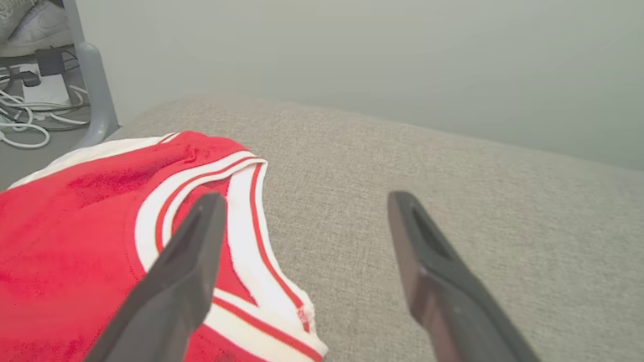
Q1. Need the farther of the spot at pixel (264, 193) and the spot at pixel (412, 164) from the camera. Reply in plain English.
A1. Of the spot at pixel (264, 193) and the spot at pixel (412, 164), the camera is farther from the spot at pixel (412, 164).

Q2. Find the distance between the spot at pixel (359, 271) and the spot at pixel (7, 106). Reply in plain English.
A2. Measured in 3D, the distance from the spot at pixel (359, 271) to the spot at pixel (7, 106) is 106.6cm.

Q3. Please report the distance between the lens and the spot at pixel (580, 199). Reply in plain English.
A3. The distance from the camera to the spot at pixel (580, 199) comes out to 28.4cm.

Q4. Range to the spot at pixel (359, 271)? Reply in plain English.
A4. The spot at pixel (359, 271) lies at roughly 21.6cm from the camera.

Q5. What's the camera's distance to the spot at pixel (7, 106)? Reply in plain English.
A5. The estimated depth of the spot at pixel (7, 106) from the camera is 93.1cm.

Q6. In this image, which is closer: the spot at pixel (164, 137) or the spot at pixel (243, 212)? Reply in plain English.
A6. Comparing the spot at pixel (164, 137) with the spot at pixel (243, 212), the nearer to the camera is the spot at pixel (243, 212).

Q7. Measure the spot at pixel (264, 193) to the spot at pixel (164, 137), straight line. Reply in plain English.
A7. From the spot at pixel (264, 193) to the spot at pixel (164, 137) it is 10.6cm.

